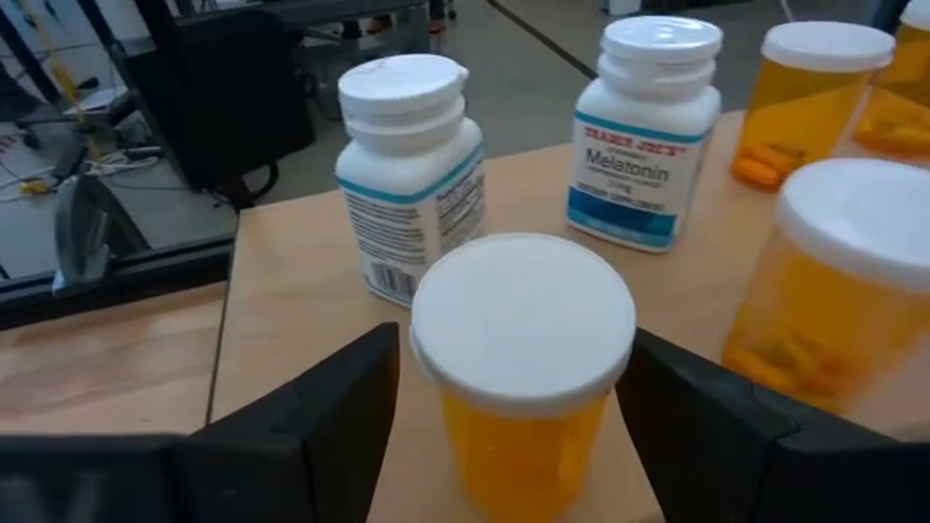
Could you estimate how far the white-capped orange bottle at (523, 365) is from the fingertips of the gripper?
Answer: 2.4 centimetres
